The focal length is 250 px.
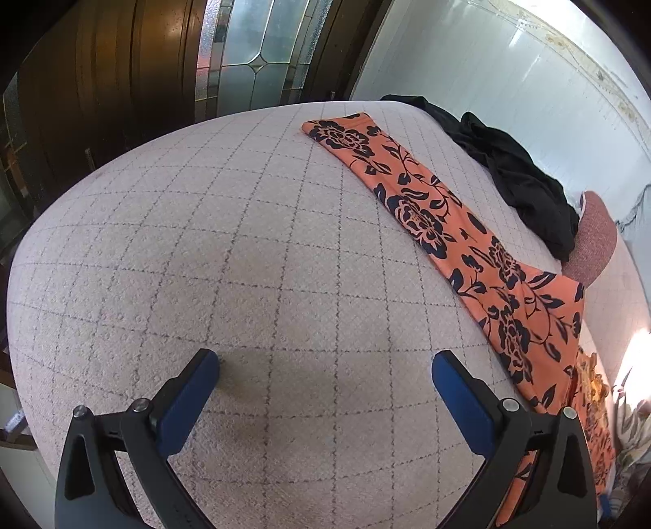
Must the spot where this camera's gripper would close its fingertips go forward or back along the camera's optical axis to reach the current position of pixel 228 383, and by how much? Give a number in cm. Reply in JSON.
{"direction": "back", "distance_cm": 2.3}

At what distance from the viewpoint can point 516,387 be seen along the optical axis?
0.158 metres

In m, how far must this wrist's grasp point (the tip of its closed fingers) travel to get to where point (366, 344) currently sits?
0.028

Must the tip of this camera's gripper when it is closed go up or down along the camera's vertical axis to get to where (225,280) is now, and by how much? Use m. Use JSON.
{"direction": "up", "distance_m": 0.034}

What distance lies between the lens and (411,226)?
0.670ft

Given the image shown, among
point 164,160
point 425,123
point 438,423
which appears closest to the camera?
point 438,423

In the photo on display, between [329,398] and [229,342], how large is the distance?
59 millimetres

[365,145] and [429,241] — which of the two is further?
[365,145]

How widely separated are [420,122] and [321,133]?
10.78 inches

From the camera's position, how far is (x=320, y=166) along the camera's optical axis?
22.3 centimetres

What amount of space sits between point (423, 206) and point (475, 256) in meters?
0.075

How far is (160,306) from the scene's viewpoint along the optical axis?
4.48 inches

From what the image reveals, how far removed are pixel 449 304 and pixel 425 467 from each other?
12.5cm

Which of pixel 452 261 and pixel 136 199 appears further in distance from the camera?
pixel 452 261

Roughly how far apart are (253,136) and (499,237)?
33.5cm

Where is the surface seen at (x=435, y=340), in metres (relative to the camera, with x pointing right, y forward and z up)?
(0.077, 0.160, -0.043)

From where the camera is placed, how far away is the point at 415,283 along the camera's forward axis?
7.15 inches

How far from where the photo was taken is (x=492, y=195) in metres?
0.333

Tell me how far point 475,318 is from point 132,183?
1.010ft

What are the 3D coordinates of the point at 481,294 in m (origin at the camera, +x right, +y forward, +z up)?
(0.140, 0.191, -0.013)

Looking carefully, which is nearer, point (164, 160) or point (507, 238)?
point (164, 160)

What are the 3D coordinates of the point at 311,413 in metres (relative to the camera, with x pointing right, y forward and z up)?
(-0.007, 0.113, -0.068)

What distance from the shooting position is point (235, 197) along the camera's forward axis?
6.73 inches

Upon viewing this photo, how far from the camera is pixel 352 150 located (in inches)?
9.50

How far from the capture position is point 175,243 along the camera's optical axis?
0.136 m

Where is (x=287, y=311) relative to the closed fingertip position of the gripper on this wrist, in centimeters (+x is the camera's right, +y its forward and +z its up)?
(-2.1, 0.7, 1.7)

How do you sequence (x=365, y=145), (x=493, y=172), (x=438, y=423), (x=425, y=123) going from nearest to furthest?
(x=438, y=423) → (x=365, y=145) → (x=493, y=172) → (x=425, y=123)
